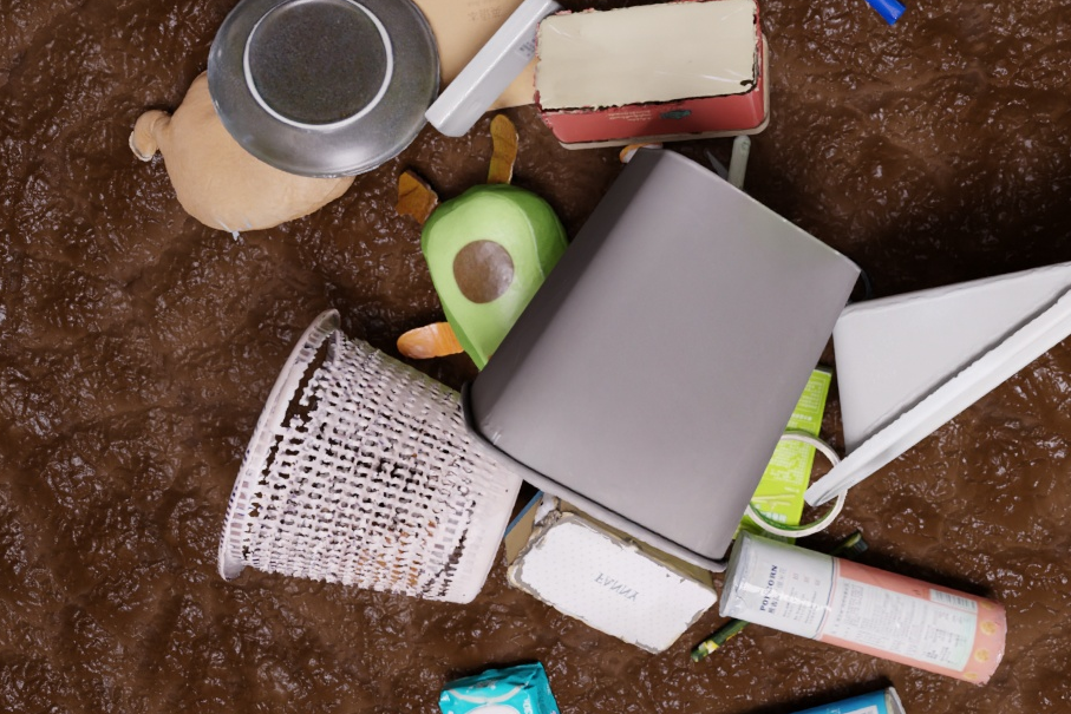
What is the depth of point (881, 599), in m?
0.824
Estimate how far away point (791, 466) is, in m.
0.873
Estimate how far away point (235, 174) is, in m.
0.862
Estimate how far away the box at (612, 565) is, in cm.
88.1
